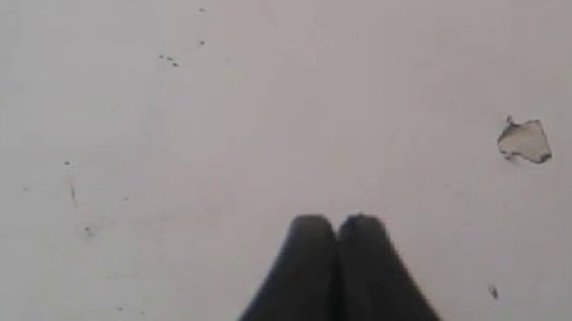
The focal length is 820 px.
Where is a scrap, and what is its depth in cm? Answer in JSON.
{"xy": [522, 138], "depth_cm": 31.6}
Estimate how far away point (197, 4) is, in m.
0.35
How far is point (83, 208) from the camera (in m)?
0.27
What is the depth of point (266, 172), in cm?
28.8
